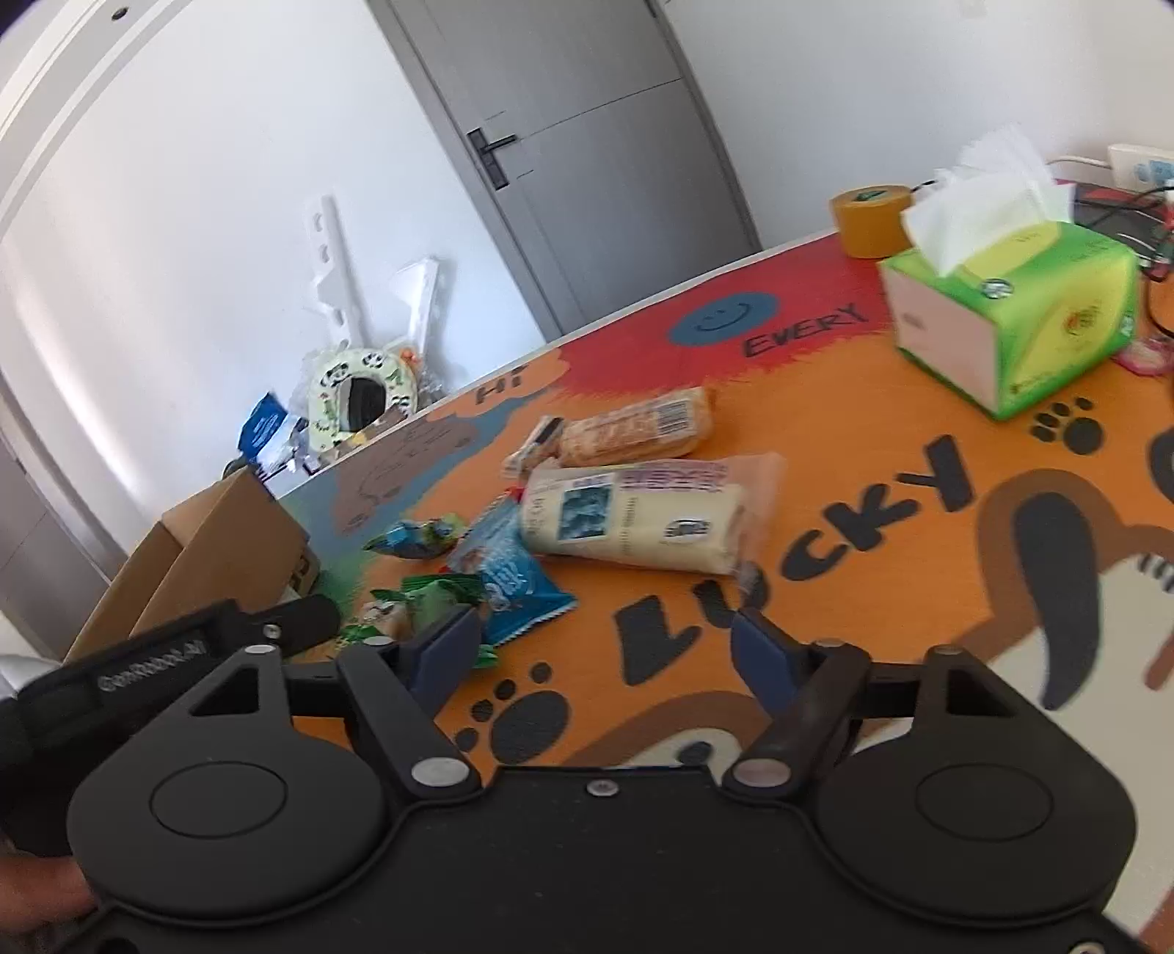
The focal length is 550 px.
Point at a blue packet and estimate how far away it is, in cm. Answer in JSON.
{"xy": [523, 597], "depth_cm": 23.3}
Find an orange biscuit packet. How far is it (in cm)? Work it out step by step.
Position in the image: (658, 428)
Endpoints: (559, 457), (711, 414)
Apparent span = sqrt((711 - 559)^2 + (457 - 414)^2) = 158 px
Real span ≈ 8.6 cm
Distance = focal length * real span / apparent span = 550 * 8.6 / 158 = 29.9 cm
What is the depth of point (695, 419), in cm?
28.1
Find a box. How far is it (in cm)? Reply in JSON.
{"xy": [1041, 306], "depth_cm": 17.1}
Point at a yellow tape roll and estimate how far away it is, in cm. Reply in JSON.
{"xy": [866, 213], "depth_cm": 38.1}
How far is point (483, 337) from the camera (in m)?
1.878
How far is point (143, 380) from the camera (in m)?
1.697
